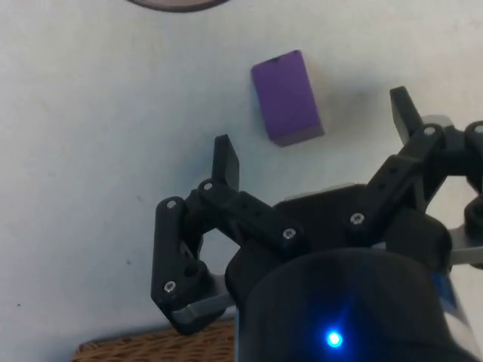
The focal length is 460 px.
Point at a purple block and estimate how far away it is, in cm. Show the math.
Location: (281, 78)
Edge pixels: (260, 106), (312, 92)
Apparent size = √((312 - 260)² + (106 - 92)²) = 54 px
True size ≈ 2.8 cm
Depth = focal length × true size / apparent size = 460 × 2.8 / 54 = 23.9 cm
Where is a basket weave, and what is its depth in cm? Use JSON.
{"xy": [212, 345], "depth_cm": 38.1}
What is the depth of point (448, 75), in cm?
25.6
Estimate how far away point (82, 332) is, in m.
0.418
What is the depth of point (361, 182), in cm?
30.5
